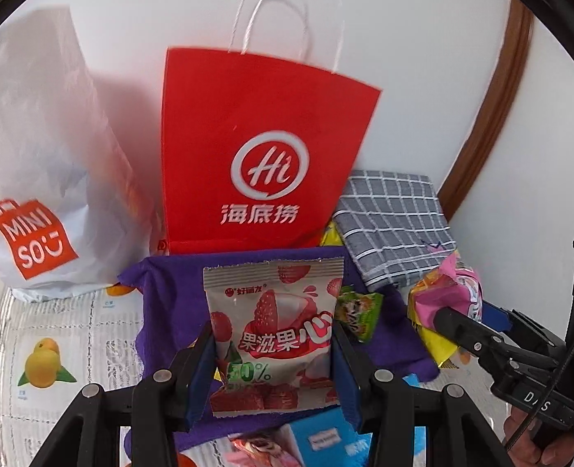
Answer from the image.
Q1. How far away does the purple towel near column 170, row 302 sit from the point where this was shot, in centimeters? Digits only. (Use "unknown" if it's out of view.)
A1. 26.7

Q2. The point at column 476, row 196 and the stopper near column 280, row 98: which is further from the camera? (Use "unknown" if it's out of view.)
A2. unknown

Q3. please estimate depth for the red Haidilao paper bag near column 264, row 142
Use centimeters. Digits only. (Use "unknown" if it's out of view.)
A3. 24.3

